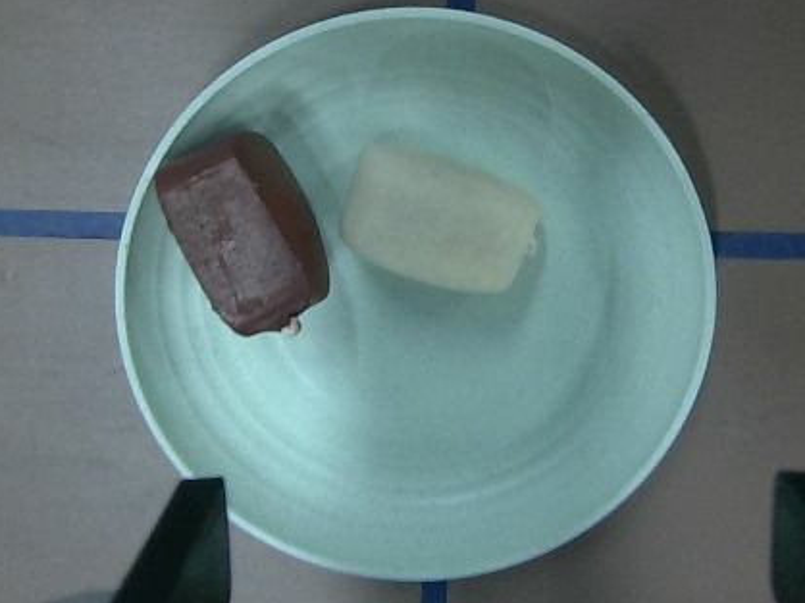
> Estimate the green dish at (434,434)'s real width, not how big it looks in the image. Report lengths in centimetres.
Looks like 19.5 centimetres.
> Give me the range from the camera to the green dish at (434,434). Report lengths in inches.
Roughly 12.9 inches.
